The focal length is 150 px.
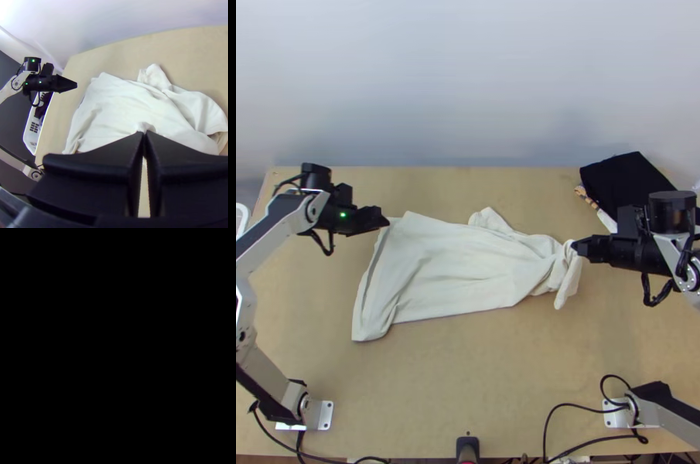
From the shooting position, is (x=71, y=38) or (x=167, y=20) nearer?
(x=167, y=20)

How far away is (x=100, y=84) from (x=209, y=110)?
0.398m

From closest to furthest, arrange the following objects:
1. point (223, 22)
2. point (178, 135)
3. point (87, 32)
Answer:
point (178, 135) → point (223, 22) → point (87, 32)

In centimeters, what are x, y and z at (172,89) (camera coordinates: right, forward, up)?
(15.4, 35.9, 6.4)

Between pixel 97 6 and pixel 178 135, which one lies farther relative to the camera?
pixel 97 6

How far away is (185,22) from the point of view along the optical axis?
0.436m

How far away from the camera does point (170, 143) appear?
0.226ft

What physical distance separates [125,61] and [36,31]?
0.746m

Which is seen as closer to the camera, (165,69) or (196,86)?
(196,86)

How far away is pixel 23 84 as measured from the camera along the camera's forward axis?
451 mm

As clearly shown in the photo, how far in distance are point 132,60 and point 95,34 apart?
369 mm

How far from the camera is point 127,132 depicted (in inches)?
16.02

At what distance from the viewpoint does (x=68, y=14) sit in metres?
0.601

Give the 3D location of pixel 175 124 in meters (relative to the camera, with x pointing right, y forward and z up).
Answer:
(0.142, 0.319, -0.028)

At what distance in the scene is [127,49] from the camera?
53.1 cm

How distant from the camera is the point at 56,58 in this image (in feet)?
3.630

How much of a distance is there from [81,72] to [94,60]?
0.317 feet

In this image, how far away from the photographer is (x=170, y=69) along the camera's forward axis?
1.240 feet

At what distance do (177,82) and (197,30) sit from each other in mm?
207

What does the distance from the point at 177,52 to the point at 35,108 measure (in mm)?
1171

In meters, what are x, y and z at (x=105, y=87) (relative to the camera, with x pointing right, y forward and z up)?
(-0.031, 0.525, 0.094)

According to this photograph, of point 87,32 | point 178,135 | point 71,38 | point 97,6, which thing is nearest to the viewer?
point 178,135

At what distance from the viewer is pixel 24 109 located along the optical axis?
135.7 centimetres
